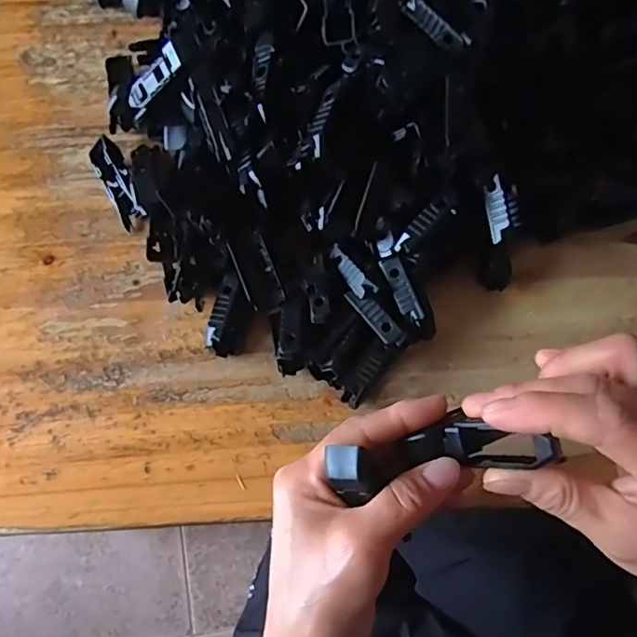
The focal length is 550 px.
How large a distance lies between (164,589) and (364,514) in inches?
33.77

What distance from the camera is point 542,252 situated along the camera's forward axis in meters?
0.38

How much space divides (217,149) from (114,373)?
0.15 meters

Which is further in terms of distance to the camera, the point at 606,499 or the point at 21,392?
the point at 21,392

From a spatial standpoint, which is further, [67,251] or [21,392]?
[67,251]

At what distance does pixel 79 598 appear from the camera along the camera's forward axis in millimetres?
910

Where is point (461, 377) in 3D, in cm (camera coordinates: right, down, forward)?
(8.6, 3.7, 33.6)

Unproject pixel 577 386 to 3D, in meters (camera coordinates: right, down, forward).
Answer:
(0.101, 0.028, 0.220)

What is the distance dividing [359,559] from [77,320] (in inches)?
9.21

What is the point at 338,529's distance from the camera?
0.22 meters

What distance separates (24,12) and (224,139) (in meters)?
0.25

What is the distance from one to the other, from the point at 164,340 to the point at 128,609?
793 millimetres

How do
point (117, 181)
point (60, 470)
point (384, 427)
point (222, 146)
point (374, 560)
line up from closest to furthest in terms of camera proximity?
point (374, 560), point (384, 427), point (60, 470), point (222, 146), point (117, 181)

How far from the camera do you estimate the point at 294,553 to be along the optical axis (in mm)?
223

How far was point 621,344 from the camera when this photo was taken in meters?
0.23

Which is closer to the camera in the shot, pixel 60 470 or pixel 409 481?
pixel 409 481

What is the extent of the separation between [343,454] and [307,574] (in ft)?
0.17

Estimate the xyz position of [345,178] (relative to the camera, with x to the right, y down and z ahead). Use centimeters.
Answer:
(1.4, -7.9, 33.1)

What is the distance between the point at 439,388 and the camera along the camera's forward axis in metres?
0.33

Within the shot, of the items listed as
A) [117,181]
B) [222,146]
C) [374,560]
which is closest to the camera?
[374,560]

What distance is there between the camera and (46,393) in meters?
0.32

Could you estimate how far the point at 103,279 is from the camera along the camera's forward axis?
0.35m

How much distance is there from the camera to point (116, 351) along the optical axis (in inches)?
13.09
